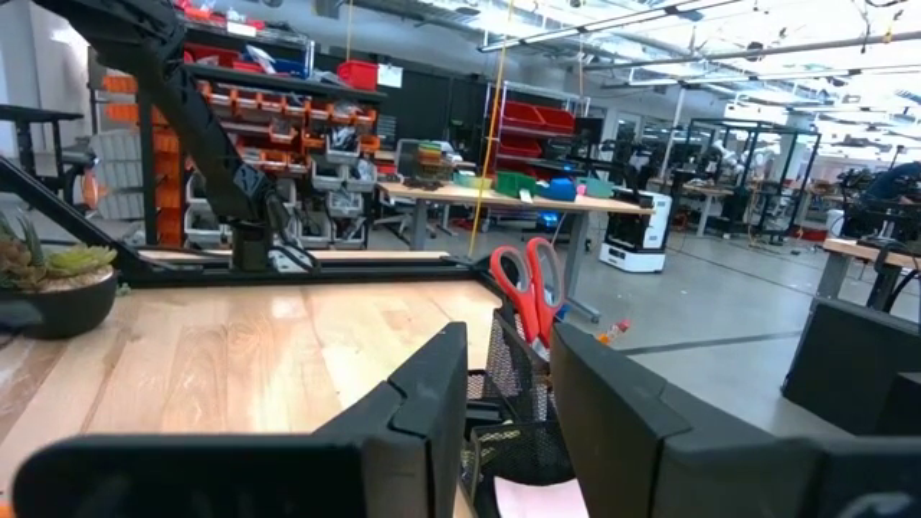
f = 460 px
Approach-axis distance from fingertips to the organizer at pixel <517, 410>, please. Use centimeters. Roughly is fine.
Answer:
23 cm
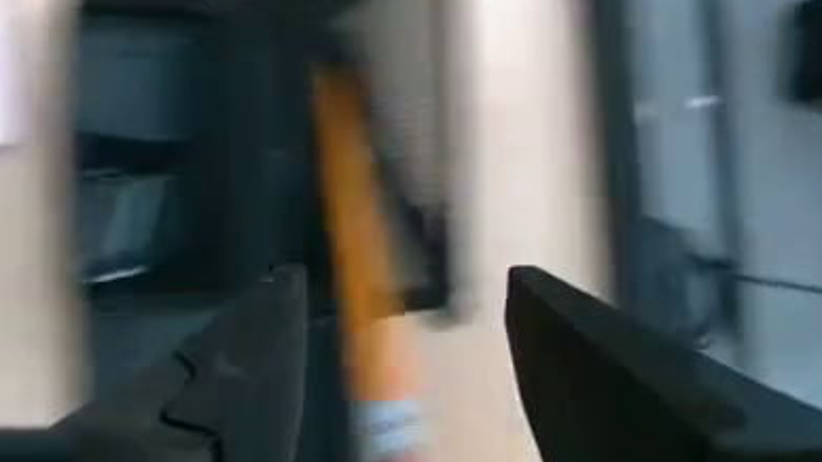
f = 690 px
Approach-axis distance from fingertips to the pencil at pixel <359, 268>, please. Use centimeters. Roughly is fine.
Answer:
7 cm
